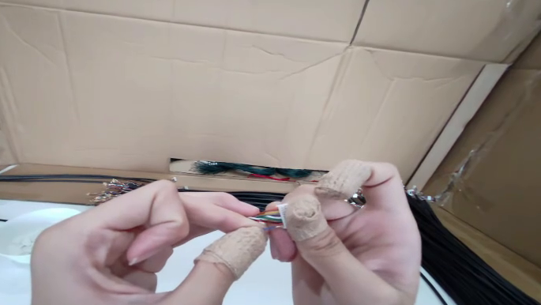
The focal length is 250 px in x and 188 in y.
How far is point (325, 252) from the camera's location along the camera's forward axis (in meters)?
0.112

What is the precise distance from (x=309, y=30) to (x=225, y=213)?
0.549 m

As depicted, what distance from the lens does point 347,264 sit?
10.7cm

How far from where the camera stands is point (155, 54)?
0.487 metres

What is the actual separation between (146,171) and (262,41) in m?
0.484

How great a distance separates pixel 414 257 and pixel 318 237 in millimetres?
41

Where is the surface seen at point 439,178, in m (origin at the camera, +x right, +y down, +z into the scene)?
(0.449, 0.096, 0.779)

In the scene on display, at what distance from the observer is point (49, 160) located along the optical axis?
1.849 ft

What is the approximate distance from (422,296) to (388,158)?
16.42 inches

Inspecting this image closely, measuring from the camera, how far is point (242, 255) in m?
0.100

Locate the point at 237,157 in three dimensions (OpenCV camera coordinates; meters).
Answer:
(-0.089, 0.018, 0.650)

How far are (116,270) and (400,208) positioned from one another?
0.129 metres

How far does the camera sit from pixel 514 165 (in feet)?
2.122

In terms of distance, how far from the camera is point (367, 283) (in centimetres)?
10.1

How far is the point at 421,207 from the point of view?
0.629 meters

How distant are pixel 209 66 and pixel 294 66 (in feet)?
0.584

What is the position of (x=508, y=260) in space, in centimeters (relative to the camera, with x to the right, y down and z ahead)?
(44.6, 27.7, 56.5)

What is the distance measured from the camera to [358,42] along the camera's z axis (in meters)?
0.558
